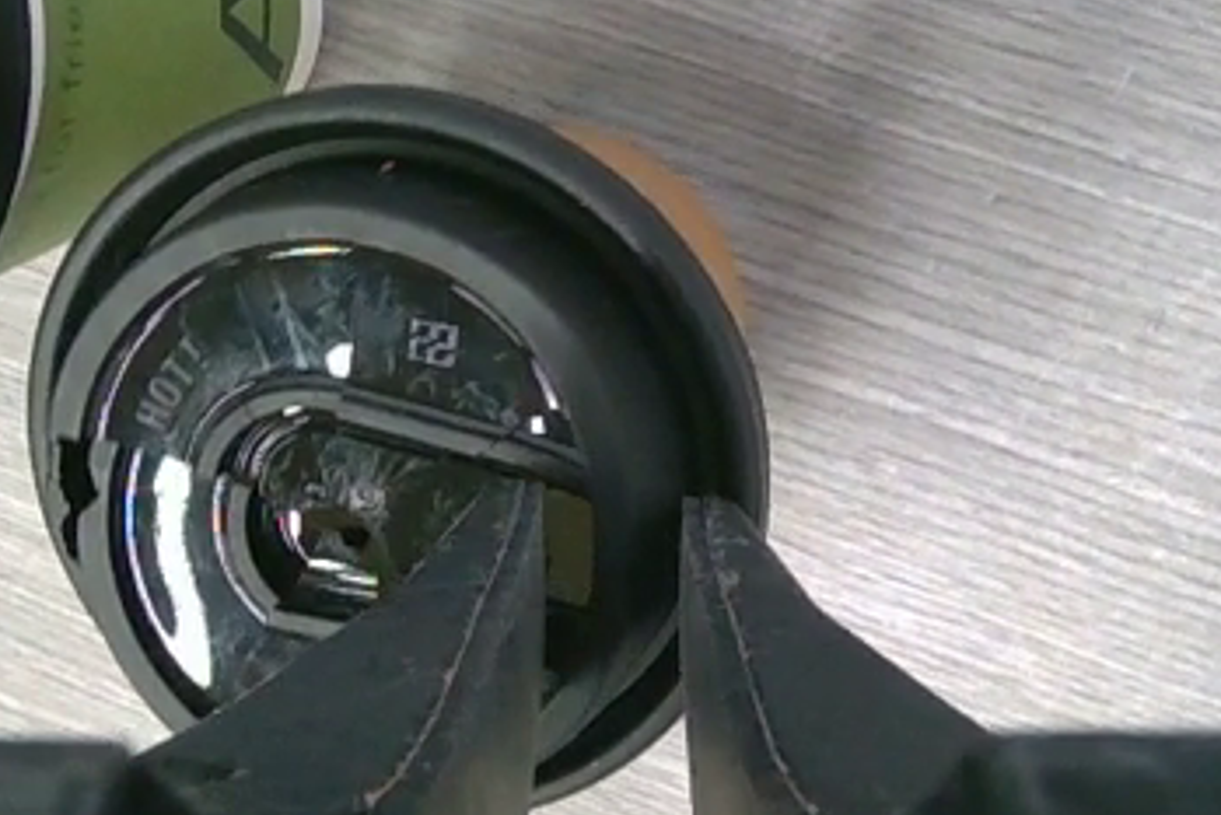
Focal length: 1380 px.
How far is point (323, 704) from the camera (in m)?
0.086
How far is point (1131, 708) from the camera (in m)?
0.243
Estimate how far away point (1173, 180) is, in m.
0.218
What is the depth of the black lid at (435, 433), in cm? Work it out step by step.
True size ≈ 8.6 cm
Edge pixels: (35, 354), (763, 498)
Apparent size = √((763 − 35)² + (498 − 354)²) = 742 px
Depth = focal length × true size ÷ apparent size = 1380 × 8.6 ÷ 742 = 16.0 cm
